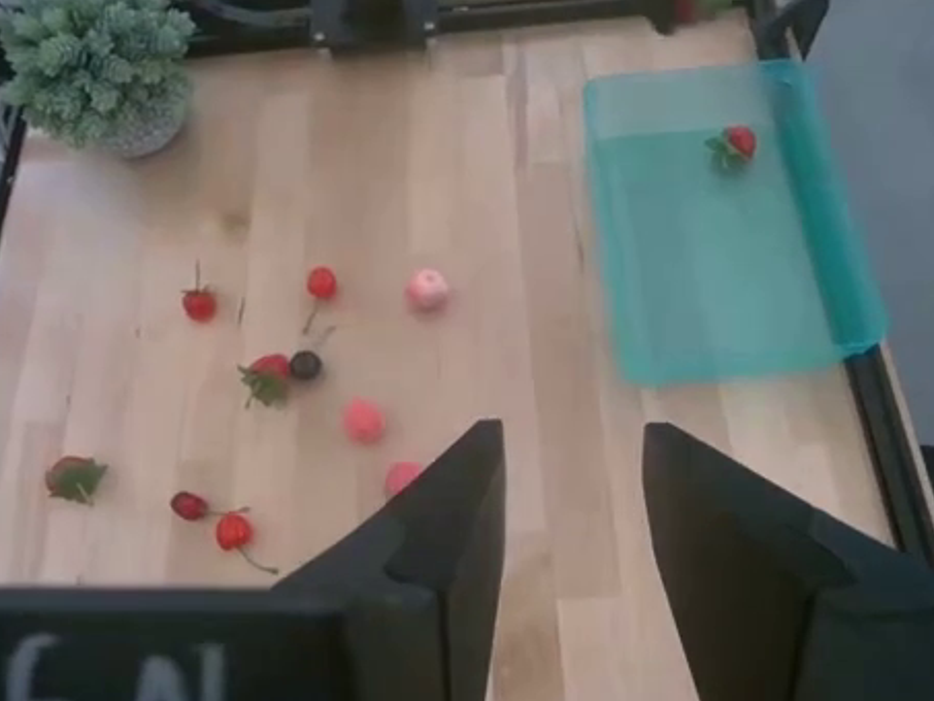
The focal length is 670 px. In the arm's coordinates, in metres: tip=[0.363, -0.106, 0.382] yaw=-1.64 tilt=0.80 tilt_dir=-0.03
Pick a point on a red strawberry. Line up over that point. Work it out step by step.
Red strawberry: at (264, 376)
Where the gripper would land: (532, 621)
Offset right in the image: about -0.201 m
Offset up in the image: about 0.170 m
Image right, in the arm's axes = (cos(yaw), sin(yaw)) = (cos(-1.64), sin(-1.64)) = (-0.069, -0.998)
Image up, in the arm's axes = (-sin(yaw), cos(yaw)) = (0.998, -0.069)
Move = offset right * image right + offset up * image up = -0.201 * (-0.069, -0.998) + 0.170 * (0.998, -0.069) = (0.184, 0.189) m
Target = tip + move = (0.363, -0.106) + (0.184, 0.189) = (0.547, 0.083) m
Distance to move = sqrt(0.184^2 + 0.189^2) = 0.264 m
Lined up to begin with (within 0.02 m)? 0.264 >= 0.02, so no
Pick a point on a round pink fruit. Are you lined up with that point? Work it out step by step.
Round pink fruit: at (425, 291)
Where the gripper would land: (532, 621)
Offset right in the image: about -0.082 m
Offset up in the image: about 0.242 m
Image right, in the arm's axes = (cos(yaw), sin(yaw)) = (cos(-1.64), sin(-1.64)) = (-0.069, -0.998)
Image up, in the arm's axes = (-sin(yaw), cos(yaw)) = (0.998, -0.069)
Move = offset right * image right + offset up * image up = -0.082 * (-0.069, -0.998) + 0.242 * (0.998, -0.069) = (0.247, 0.065) m
Target = tip + move = (0.363, -0.106) + (0.247, 0.065) = (0.610, -0.041) m
Distance to move = sqrt(0.247^2 + 0.065^2) = 0.255 m
Lined up (within 0.02 m)? 0.255 >= 0.02, so no
